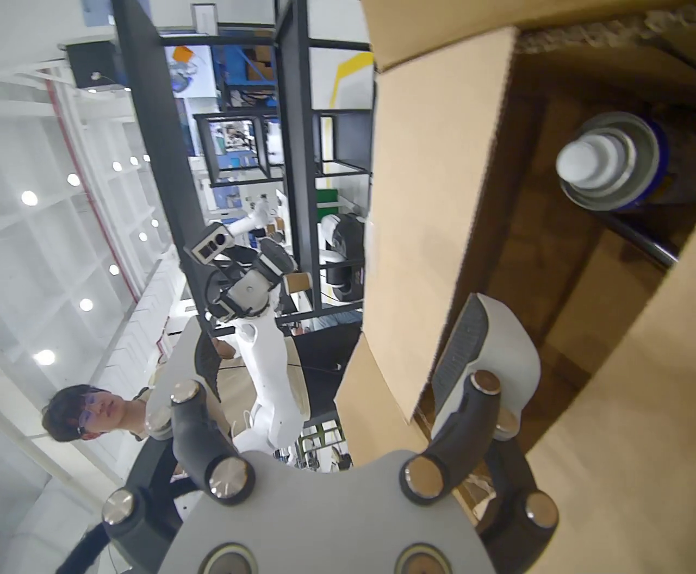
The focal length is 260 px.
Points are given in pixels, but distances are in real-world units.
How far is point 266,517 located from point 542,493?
0.214 feet

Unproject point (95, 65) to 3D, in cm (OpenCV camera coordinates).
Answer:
(-266.3, -250.1, 252.4)

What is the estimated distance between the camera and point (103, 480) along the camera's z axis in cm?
279.9

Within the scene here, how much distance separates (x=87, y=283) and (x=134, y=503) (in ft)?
16.829

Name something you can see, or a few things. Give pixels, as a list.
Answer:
- spray can (609, 163)

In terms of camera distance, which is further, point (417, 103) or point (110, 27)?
point (110, 27)

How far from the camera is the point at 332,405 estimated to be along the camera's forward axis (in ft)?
3.414

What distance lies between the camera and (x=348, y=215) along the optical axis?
1798mm

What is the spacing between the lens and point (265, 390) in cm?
55.6

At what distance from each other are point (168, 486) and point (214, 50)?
3920mm

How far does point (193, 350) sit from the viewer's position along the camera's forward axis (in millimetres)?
95

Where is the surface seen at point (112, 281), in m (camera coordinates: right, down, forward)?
(-3.706, -0.172, 4.178)

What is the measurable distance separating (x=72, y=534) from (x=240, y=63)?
550.9cm

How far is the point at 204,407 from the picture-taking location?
0.245 feet

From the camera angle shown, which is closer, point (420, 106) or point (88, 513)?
point (420, 106)

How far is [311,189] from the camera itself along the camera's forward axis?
0.657 m

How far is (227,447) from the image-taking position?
6.7 cm
